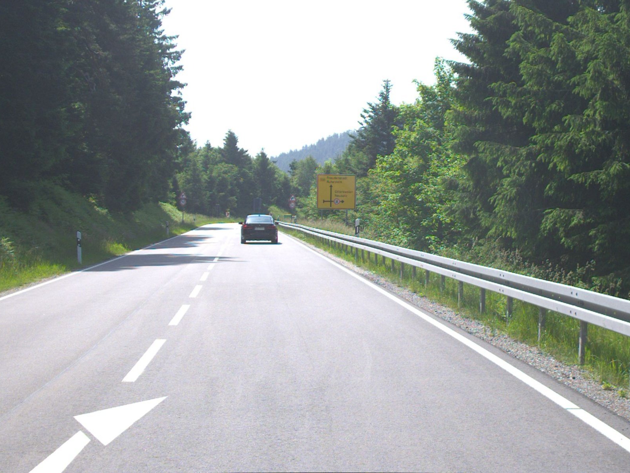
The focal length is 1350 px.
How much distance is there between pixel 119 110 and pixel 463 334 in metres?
59.3

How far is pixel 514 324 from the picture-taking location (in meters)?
18.1

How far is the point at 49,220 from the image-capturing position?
52.5 m

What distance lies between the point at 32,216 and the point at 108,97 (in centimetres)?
2408

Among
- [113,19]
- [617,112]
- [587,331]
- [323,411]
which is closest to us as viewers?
[323,411]

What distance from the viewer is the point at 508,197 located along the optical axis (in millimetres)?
37863

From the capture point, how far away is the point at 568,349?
1464 centimetres

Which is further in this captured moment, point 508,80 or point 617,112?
point 508,80

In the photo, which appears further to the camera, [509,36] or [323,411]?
[509,36]

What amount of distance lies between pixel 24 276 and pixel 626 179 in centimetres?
1513

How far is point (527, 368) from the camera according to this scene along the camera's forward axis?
1349 centimetres

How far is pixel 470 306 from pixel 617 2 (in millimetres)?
21456

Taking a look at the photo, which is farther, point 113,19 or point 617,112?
point 113,19

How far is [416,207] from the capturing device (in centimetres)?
6922

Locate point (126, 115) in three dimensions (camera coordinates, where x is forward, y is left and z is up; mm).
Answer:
(75016, 10491, 6685)

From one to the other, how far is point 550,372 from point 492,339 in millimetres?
3448

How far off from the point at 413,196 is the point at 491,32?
21.0m

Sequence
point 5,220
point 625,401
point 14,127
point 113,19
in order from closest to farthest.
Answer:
point 625,401 < point 5,220 < point 14,127 < point 113,19

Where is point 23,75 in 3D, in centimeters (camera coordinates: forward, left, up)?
(5365, 1159, 635)

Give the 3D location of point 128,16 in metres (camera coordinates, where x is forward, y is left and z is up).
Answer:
(76.83, 10.63, 12.44)

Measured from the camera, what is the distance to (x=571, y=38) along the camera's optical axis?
38031mm

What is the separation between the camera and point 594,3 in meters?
43.7

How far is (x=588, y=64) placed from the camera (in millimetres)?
38490
